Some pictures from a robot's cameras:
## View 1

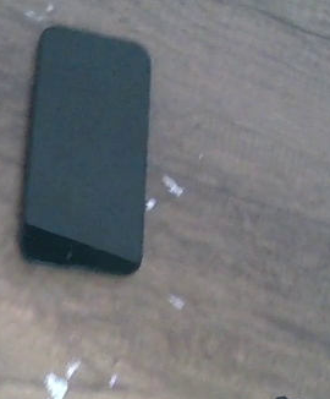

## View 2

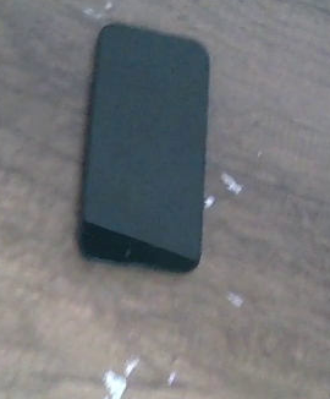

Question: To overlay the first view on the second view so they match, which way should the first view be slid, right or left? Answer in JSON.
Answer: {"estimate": "right"}

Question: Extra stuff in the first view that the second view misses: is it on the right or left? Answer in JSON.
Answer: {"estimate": "right"}

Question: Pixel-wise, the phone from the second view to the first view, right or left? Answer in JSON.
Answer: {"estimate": "left"}

